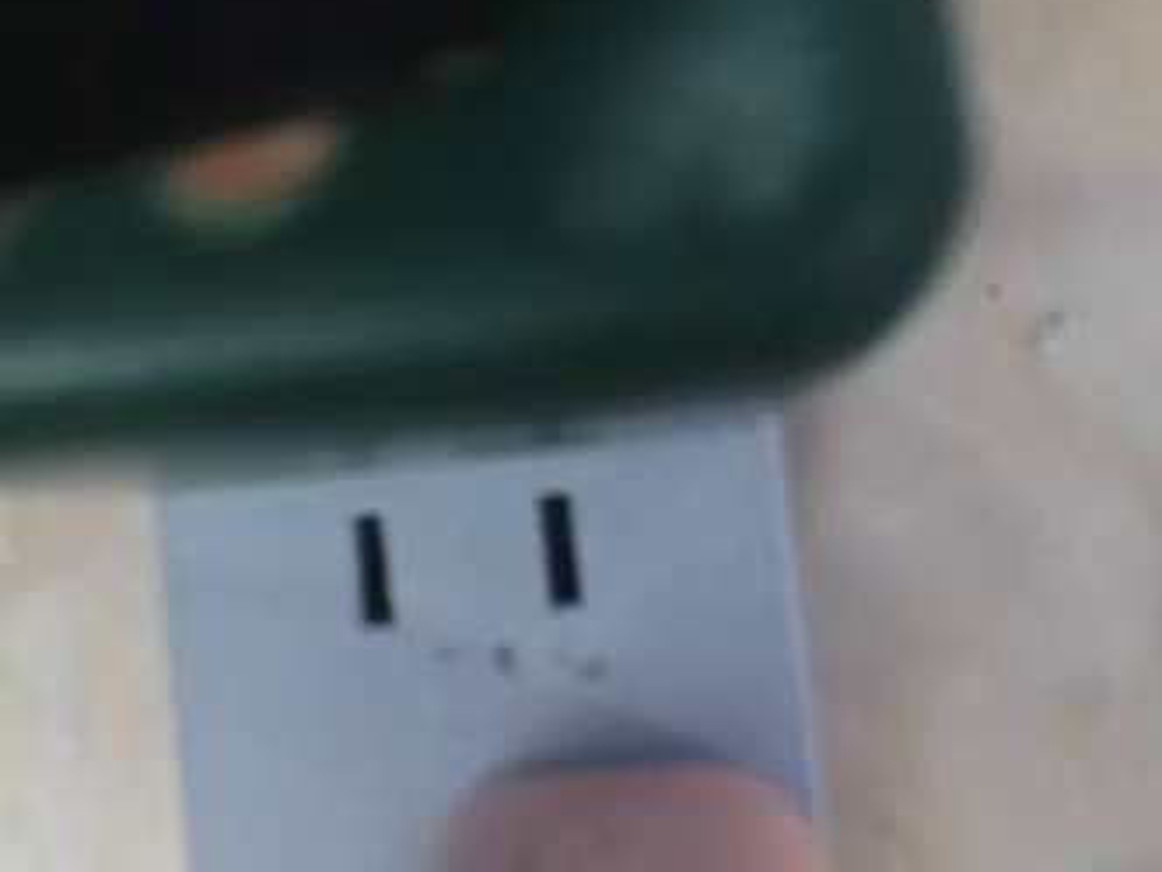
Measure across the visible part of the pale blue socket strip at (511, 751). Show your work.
Physical size ≈ 4.2 cm
Edges: (185, 791), (814, 715)
Size in pixels = √((814 − 185)² + (791 − 715)²) = 634 px
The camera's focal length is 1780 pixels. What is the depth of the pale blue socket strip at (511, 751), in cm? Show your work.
Distance from the camera = focal length × physical size / size in pixels = 1780 × 4.2 / 634 = 11.8 cm
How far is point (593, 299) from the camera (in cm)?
5.9
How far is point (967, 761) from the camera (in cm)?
14.9
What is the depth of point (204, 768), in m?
0.116
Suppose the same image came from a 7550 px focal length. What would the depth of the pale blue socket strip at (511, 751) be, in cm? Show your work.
Distance from the camera = focal length × physical size / size in pixels = 7550 × 4.2 / 634 = 50.0 cm
